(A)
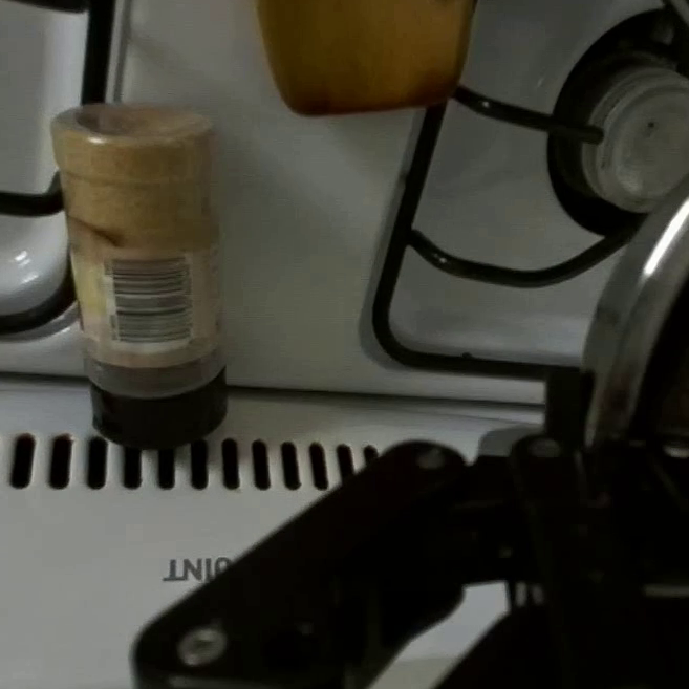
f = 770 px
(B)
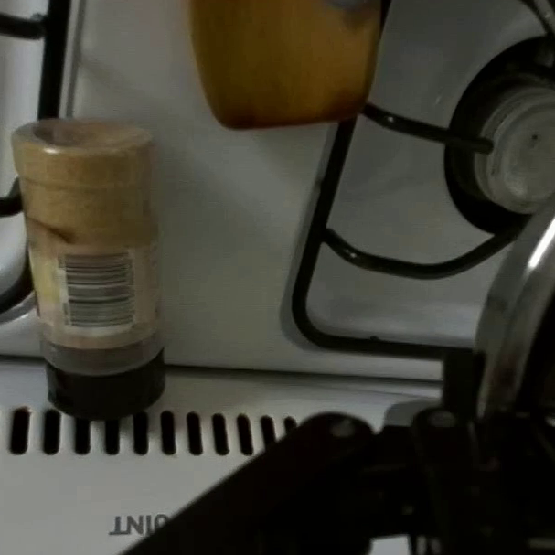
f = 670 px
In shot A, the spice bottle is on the left.
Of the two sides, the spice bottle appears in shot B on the left.
